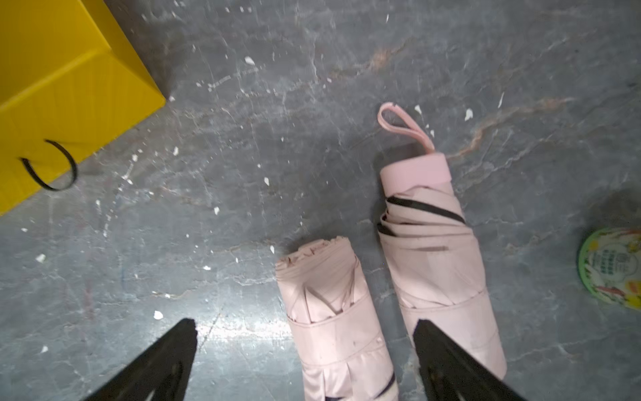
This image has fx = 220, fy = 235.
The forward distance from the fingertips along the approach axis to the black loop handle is 104 mm.
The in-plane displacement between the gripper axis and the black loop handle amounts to 190 mm left and 46 mm up.
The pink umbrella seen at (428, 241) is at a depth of 166 mm.
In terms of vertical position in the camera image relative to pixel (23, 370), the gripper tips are further up.
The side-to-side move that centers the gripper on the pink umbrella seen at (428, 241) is 87 mm right.
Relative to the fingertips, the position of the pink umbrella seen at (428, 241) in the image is higher.
